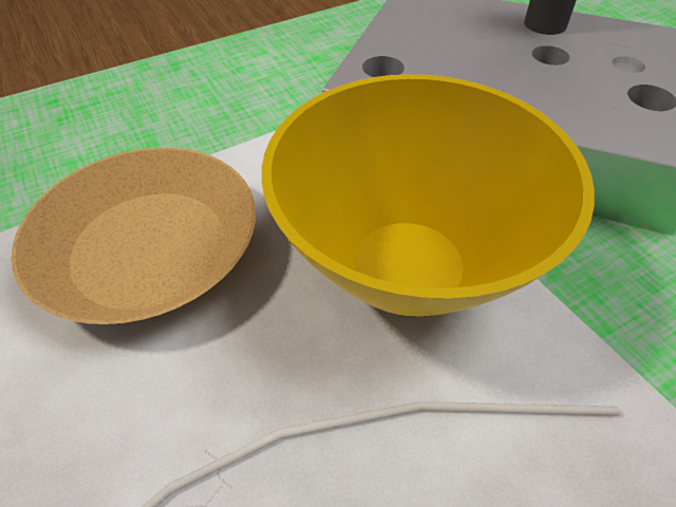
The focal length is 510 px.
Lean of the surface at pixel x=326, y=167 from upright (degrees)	28
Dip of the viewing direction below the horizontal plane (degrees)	51
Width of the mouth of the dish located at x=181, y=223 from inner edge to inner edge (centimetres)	9.4
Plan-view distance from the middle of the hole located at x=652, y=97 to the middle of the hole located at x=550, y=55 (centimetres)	5.2
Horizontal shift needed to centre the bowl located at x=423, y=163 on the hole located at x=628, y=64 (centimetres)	15.2
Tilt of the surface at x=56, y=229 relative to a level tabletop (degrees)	46
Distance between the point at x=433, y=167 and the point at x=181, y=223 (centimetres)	11.5
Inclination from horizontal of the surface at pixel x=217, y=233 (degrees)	0
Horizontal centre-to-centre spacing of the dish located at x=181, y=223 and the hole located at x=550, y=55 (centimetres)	21.5
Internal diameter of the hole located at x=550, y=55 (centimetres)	1.9
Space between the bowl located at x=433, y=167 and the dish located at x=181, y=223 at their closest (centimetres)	2.4
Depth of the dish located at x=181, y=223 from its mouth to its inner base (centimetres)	1.5
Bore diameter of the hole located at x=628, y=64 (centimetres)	1.6
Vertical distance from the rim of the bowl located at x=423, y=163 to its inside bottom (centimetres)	5.4
